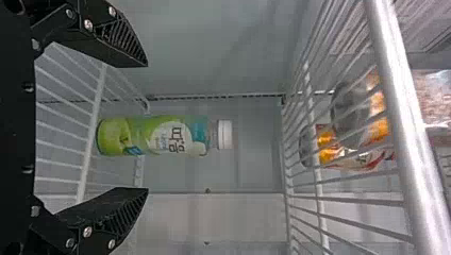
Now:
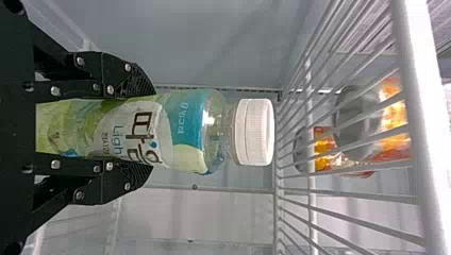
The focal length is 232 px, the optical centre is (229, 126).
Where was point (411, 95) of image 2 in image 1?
[386, 85]
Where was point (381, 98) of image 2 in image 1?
[368, 89]
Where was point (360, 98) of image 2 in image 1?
[350, 91]
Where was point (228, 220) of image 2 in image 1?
[241, 220]
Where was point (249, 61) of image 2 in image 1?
[252, 68]
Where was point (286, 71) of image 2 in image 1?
[287, 75]
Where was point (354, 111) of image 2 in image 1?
[347, 104]
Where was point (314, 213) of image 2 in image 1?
[321, 203]
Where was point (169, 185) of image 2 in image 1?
[184, 190]
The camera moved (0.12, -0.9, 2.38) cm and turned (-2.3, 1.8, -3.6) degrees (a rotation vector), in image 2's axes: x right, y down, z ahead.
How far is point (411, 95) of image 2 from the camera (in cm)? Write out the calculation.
Same point in image 1: (386, 85)
Lens distortion: small
With the camera's turn undone = (386, 85) rotated by (2.3, -1.8, 3.6) degrees = (379, 86)
Shift in x = 379 - 411 = -32 px
Pixels from centre = 379 - 229 = 150 px
Depth = (focal length · move right - pixels from centre · move ahead) / shift = (232 · 0.12 - 150 · 2.38) / (-32) = (27.84 - 357) / (-32) = -329.16 / (-32) = 10.3 cm
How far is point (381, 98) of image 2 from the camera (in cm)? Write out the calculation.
Same point in image 1: (368, 89)
Lens distortion: small
With the camera's turn undone = (368, 89) rotated by (2.3, -1.8, 3.6) degrees = (361, 89)
Shift in x = 361 - 381 = -20 px
Pixels from centre = 361 - 229 = 132 px
Depth = (focal length · move right - pixels from centre · move ahead) / shift = (232 · 0.12 - 132 · 2.38) / (-20) = (27.84 - 314.16) / (-20) = -286.32 / (-20) = 14.3 cm
